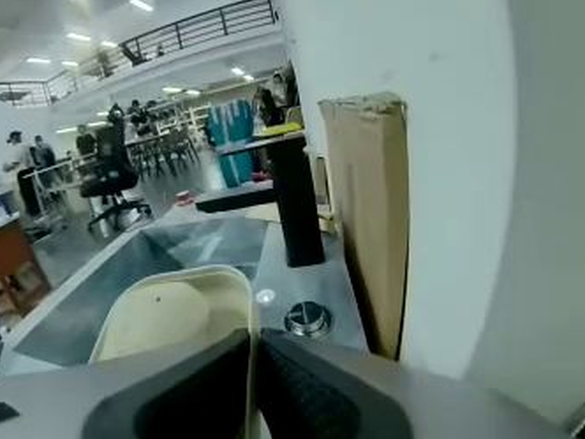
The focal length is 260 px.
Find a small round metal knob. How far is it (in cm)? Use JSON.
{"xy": [305, 316], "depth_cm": 26.1}
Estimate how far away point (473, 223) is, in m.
0.097
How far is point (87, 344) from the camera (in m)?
0.403
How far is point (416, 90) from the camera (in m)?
0.132
